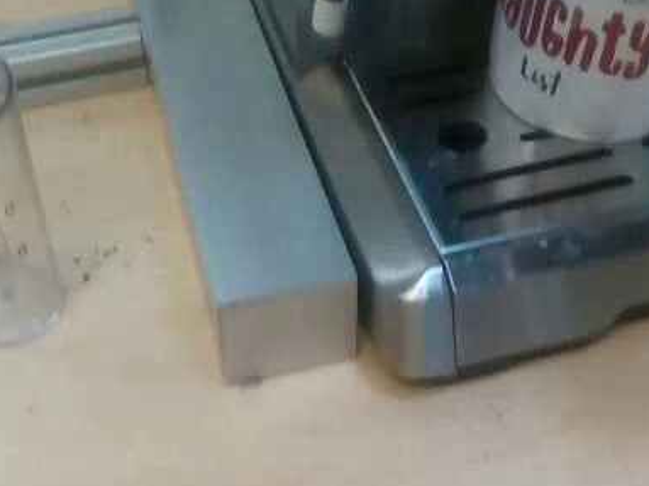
estimated depth of the pale wooden table at (x=143, y=471):
35.8 cm.
estimated depth of the mug at (x=602, y=14):
34.0 cm.
distance camera to the spot at pixel (x=141, y=205):
44.0 cm.
measured depth of the spot at pixel (x=416, y=99):
40.0 cm.
real distance the spot at pixel (x=416, y=99) to the pale wooden table at (x=143, y=471):
17.3 cm.
the mug at (x=602, y=14)–the spot at pixel (x=141, y=205) distance:
20.6 cm.
